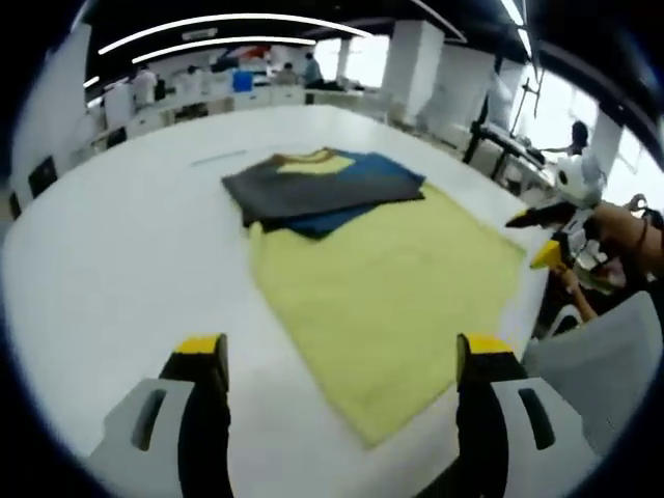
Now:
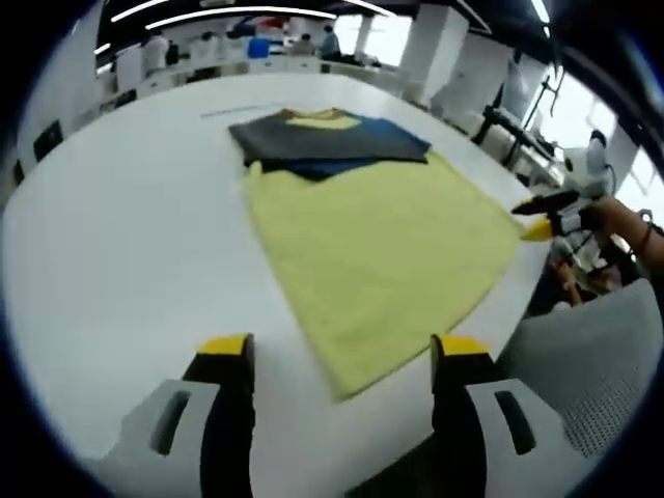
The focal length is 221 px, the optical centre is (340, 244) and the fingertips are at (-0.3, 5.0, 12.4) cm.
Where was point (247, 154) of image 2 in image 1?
[245, 213]
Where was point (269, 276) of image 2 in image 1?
[286, 346]
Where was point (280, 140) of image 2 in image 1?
[276, 195]
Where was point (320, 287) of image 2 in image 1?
[336, 352]
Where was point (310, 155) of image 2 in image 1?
[309, 209]
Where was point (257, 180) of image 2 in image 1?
[259, 243]
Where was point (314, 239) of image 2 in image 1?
[325, 304]
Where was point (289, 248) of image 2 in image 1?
[302, 316]
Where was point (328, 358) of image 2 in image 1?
[352, 414]
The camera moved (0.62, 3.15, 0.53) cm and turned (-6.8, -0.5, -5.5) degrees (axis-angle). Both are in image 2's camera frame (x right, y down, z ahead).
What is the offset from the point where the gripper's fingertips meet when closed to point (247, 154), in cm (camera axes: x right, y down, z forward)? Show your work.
Same point in image 1: (245, 213)
Lens distortion: too large to triangulate
Estimated depth ≈ 23.3 cm
Right of the camera ≈ -11.2 cm
Down from the camera ≈ -10.8 cm
From the fingertips = (right, down, depth) − fingertips = (-11.2, -10.8, 23.3) − (-0.3, 5.0, 12.4) = (-10.9, -15.8, 10.9) cm
Would closing now pinch that exact spot? no
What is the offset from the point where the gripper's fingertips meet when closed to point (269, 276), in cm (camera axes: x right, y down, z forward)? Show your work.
Same point in image 1: (286, 346)
Lens distortion: too large to triangulate
Estimated depth ≈ 15.2 cm
Right of the camera ≈ -5.1 cm
Down from the camera ≈ 2.3 cm
From the fingertips = (right, down, depth) − fingertips = (-5.1, 2.3, 15.2) − (-0.3, 5.0, 12.4) = (-4.8, -2.7, 2.8) cm
Would closing now pinch that exact spot? no
